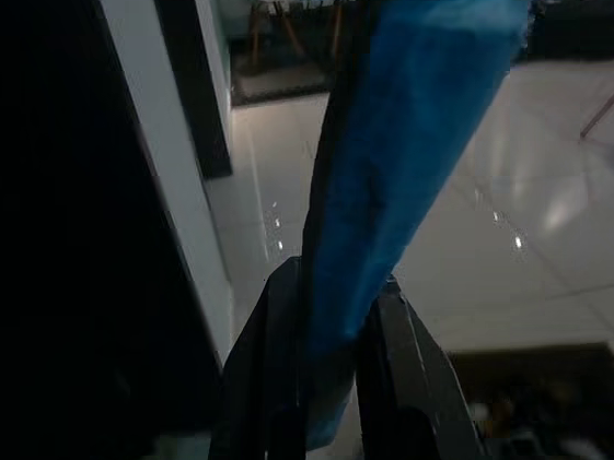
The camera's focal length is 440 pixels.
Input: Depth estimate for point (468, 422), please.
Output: Roughly 66 millimetres.
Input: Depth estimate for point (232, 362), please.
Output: Roughly 72 millimetres.
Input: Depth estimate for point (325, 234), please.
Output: Roughly 63 millimetres.
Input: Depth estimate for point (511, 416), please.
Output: Roughly 775 millimetres.
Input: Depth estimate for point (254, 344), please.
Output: Roughly 72 millimetres.
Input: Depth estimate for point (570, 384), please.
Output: Roughly 809 millimetres.
